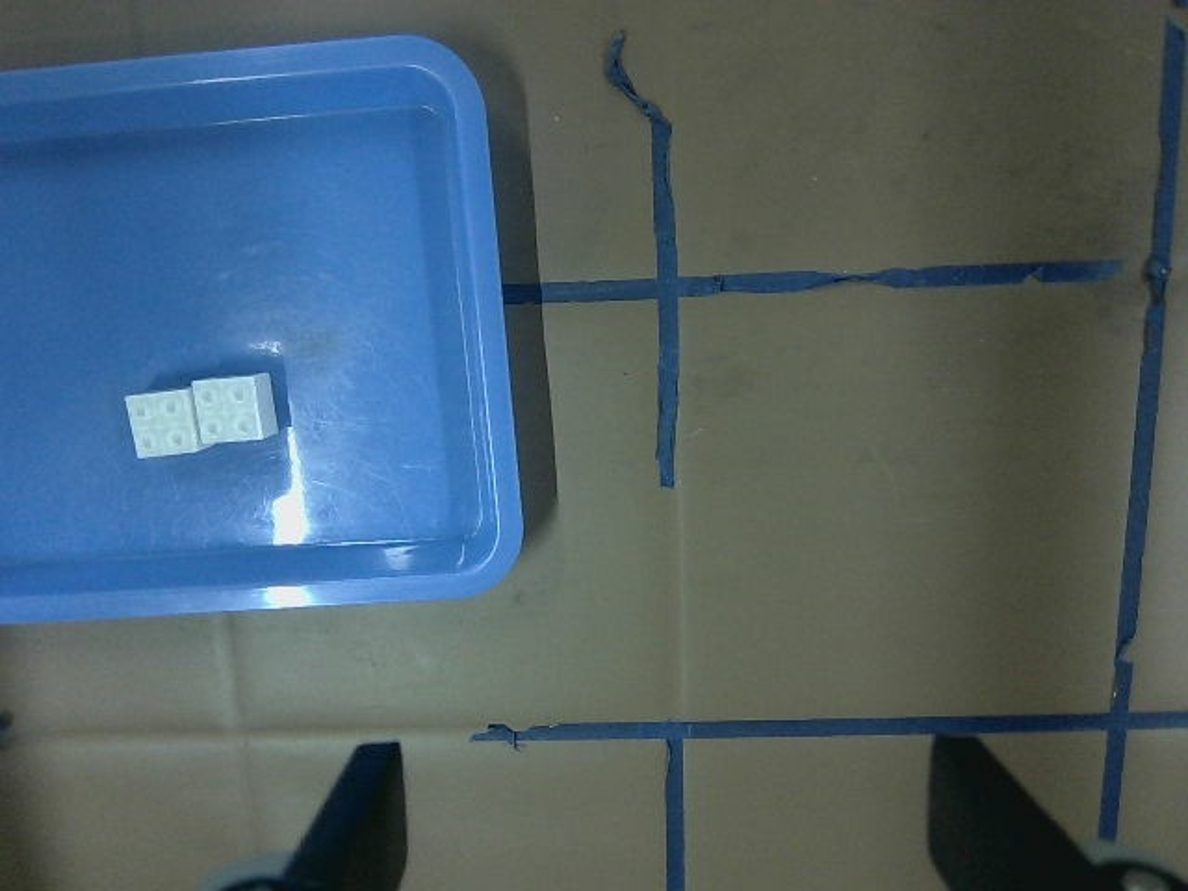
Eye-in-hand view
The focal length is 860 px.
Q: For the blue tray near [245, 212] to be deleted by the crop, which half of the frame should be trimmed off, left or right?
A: left
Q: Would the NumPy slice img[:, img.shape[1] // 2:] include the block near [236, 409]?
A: no
